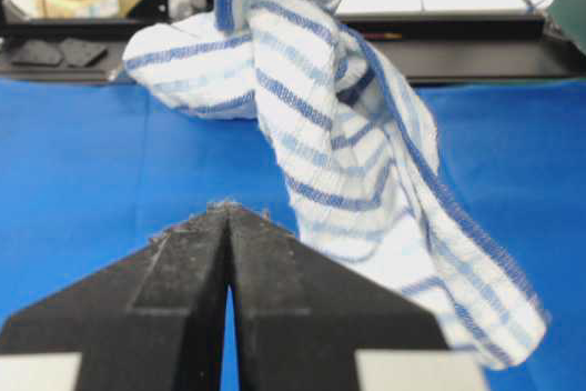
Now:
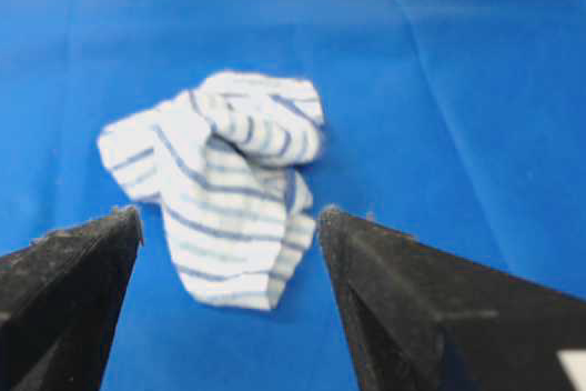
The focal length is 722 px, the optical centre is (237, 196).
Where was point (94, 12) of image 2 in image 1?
[167, 179]
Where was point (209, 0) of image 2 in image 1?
[274, 171]
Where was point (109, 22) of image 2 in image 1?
[180, 189]
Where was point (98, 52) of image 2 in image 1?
[168, 220]
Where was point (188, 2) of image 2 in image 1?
[254, 172]
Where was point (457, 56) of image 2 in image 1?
[516, 239]
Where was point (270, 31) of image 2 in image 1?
hidden
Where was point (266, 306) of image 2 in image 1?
out of view
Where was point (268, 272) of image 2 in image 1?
out of view
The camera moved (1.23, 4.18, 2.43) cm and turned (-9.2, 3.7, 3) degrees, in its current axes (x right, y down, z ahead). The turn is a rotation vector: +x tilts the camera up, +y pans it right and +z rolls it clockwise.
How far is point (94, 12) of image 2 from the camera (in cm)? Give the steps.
Same point in image 1: (167, 179)
Lens distortion: small
Corrected for the turn = (167, 179) rotated by (9.2, -3.7, -3) degrees = (114, 66)
Shift in y = 66 − 12 = 54 px
Pixels from centre = 66 − 196 = -130 px
Depth = (focal length × move down − pixels from centre × move ahead) ÷ shift = (722 × 4.18 − (-130) × 2.43) ÷ 54 = (3017.96 − (-315.9)) ÷ 54 = 3333.86 ÷ 54 = 61.7 cm
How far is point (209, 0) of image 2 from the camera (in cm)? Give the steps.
Same point in image 1: (274, 171)
Lens distortion: small
Corrected for the turn = (274, 171) rotated by (9.2, -3.7, -3) degrees = (223, 53)
Shift in y = 53 − 0 = 53 px
Pixels from centre = 53 − 196 = -143 px
Depth = (focal length × move down − pixels from centre × move ahead) ÷ shift = (722 × 4.18 − (-143) × 2.43) ÷ 53 = (3017.96 − (-347.49)) ÷ 53 = 3365.45 ÷ 53 = 63.5 cm
